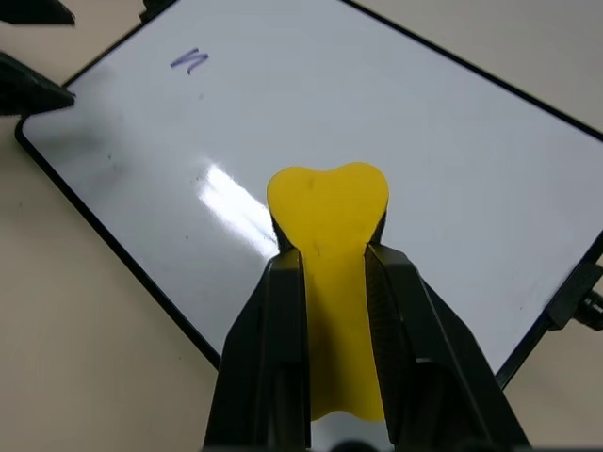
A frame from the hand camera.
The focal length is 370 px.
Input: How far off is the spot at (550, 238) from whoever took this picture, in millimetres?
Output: 163 mm.
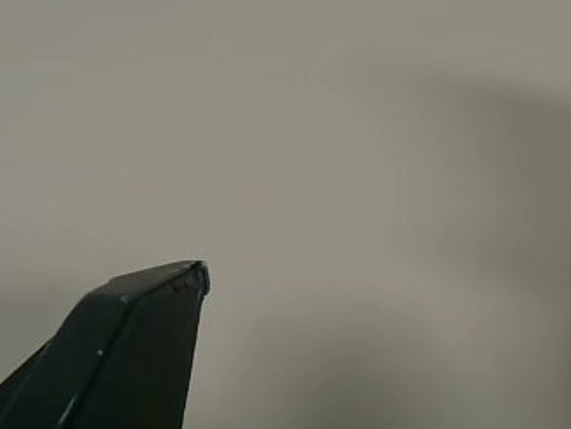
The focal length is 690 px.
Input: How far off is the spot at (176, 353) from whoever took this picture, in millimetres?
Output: 88 mm.
